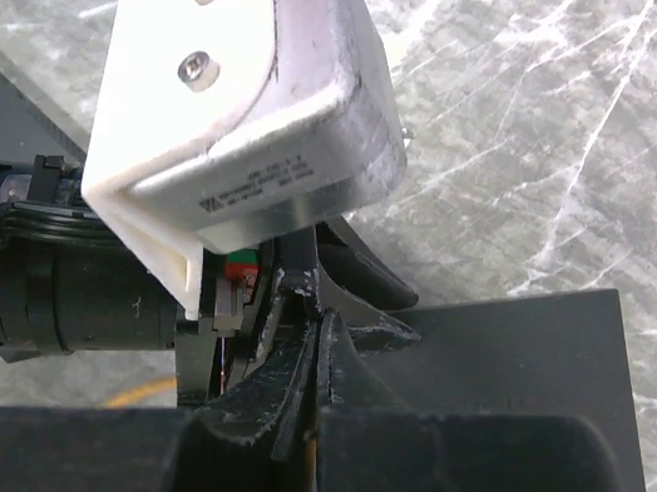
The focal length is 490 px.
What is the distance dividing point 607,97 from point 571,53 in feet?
0.10

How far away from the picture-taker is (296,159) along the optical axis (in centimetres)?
7.5

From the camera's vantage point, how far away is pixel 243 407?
3.01 inches

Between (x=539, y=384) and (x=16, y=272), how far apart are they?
226mm

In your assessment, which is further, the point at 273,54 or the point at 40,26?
the point at 40,26

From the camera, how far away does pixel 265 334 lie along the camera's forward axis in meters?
0.14

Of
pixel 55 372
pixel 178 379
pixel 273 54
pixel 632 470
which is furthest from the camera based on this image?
pixel 55 372

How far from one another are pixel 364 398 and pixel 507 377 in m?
0.19

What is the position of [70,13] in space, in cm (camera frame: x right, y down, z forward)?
(-14.7, -13.3, 28.6)

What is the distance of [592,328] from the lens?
241 millimetres

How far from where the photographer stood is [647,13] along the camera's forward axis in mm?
253

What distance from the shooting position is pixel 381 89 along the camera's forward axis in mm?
82

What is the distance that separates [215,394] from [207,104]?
0.11 m

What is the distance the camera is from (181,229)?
0.09 m

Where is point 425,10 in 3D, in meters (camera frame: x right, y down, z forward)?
(0.052, -0.126, 0.265)

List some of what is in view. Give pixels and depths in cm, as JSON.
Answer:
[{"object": "white housing", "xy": [241, 103], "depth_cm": 7.1}]

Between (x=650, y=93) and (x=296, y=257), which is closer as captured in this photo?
(x=296, y=257)

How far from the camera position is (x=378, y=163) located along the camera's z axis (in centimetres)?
8.0
